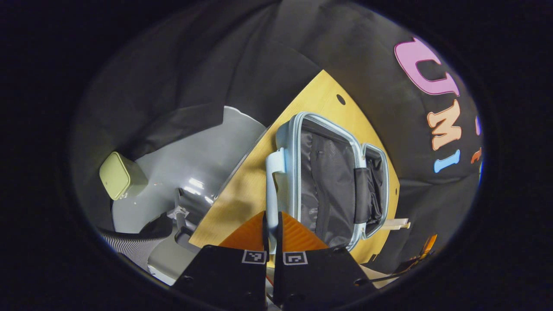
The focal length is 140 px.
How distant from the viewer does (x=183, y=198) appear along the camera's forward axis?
2.495ft

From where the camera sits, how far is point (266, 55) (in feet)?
1.56

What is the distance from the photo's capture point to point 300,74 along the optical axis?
52.0 centimetres

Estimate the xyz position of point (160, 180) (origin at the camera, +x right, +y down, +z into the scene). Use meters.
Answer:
(-0.802, 0.180, 0.702)

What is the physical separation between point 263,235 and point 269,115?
3.002 ft

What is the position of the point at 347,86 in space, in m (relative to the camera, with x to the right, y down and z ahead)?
(0.326, -0.372, 0.495)

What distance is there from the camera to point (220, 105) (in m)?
0.80

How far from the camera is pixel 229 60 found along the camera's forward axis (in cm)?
45.5

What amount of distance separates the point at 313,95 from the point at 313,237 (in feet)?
1.33

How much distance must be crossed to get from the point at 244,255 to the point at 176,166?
3.250 feet

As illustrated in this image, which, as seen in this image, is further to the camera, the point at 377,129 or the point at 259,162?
the point at 377,129

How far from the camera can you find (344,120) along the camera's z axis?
41.9 centimetres

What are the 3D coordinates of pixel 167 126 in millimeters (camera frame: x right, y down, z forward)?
(-645, -213, 613)

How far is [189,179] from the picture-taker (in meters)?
0.82

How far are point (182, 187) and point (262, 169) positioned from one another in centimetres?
84.4

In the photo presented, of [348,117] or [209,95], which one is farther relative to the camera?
[209,95]

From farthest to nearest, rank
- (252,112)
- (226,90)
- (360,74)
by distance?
(252,112) → (226,90) → (360,74)

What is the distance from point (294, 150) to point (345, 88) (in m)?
0.57

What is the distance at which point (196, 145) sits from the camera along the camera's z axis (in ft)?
2.91

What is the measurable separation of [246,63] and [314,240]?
0.80 metres

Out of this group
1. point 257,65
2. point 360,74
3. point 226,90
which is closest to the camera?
point 360,74

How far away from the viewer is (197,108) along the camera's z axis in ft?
2.21

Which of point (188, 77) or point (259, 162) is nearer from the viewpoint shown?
point (259, 162)
